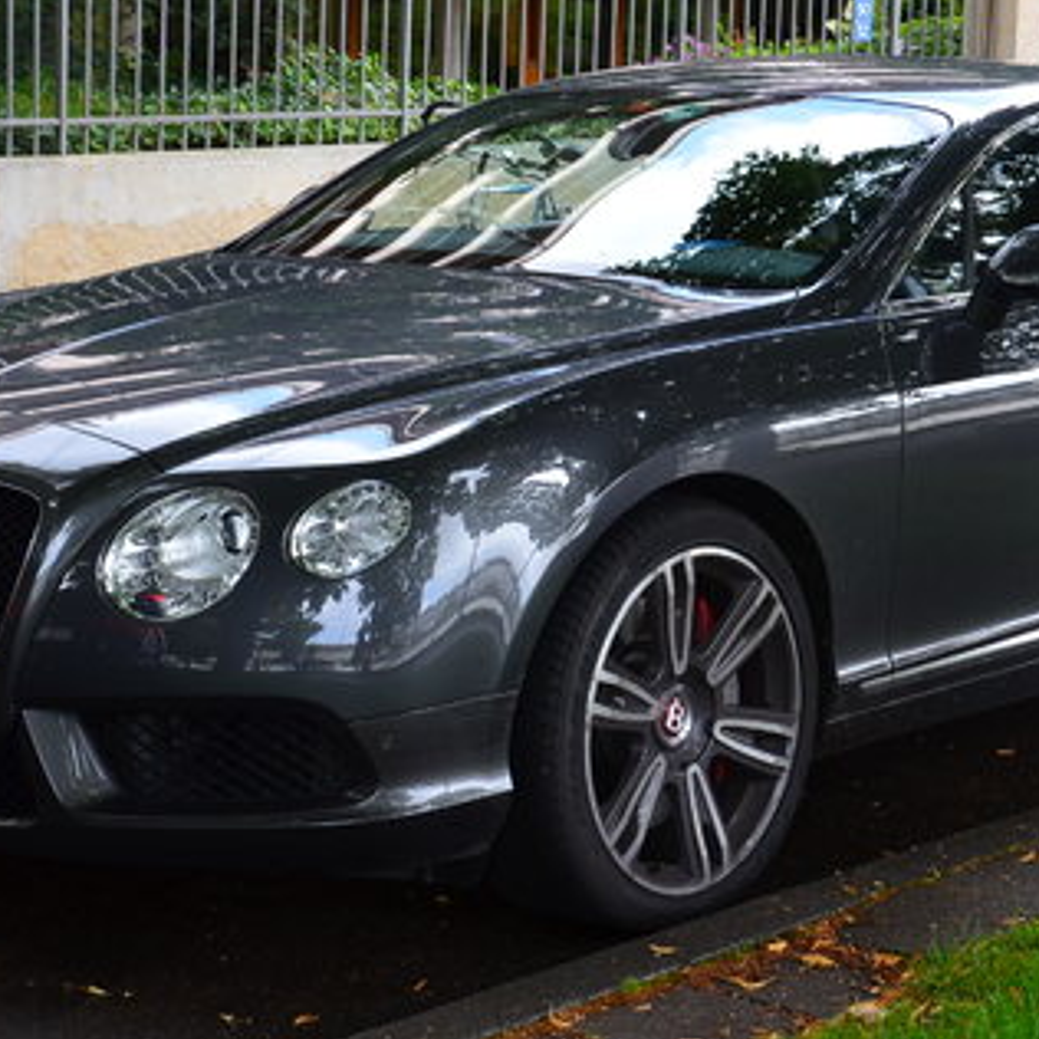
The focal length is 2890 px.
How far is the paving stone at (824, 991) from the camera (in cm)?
458.6
